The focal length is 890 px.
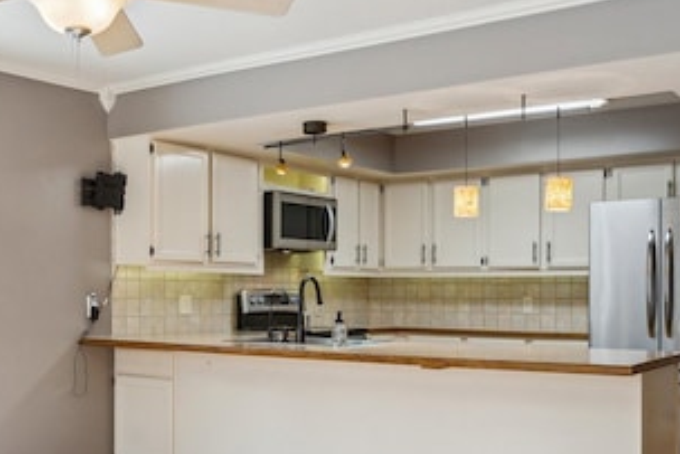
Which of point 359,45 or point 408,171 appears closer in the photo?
point 359,45

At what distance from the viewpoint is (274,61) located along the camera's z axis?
4650mm

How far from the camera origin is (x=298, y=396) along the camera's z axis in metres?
4.48

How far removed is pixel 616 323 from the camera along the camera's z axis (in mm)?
5828

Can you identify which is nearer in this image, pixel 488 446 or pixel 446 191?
pixel 488 446

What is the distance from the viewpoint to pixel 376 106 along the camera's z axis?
4553 millimetres

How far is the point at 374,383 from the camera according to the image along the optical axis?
4.24m

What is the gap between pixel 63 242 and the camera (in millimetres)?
4970

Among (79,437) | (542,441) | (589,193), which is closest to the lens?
(542,441)

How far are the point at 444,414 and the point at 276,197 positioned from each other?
2.42 metres

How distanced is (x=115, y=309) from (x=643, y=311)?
3.25 m

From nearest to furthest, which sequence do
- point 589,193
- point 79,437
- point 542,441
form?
1. point 542,441
2. point 79,437
3. point 589,193

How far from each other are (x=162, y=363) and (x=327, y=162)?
202 centimetres

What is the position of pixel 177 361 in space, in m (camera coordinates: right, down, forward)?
(-0.92, 0.76, 4.97)

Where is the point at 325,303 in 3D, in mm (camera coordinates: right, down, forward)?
(-123, 611, 7143)

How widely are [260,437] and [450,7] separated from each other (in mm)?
2286

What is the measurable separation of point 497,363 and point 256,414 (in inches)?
58.0

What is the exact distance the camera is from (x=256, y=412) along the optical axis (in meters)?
4.63

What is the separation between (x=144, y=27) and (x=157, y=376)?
200 cm

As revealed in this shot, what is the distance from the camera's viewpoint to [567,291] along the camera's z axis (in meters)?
7.03

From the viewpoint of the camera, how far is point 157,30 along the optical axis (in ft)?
13.6

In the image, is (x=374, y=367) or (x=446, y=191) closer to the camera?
(x=374, y=367)

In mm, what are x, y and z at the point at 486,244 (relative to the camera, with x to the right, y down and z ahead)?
(1084, 148, 6917)
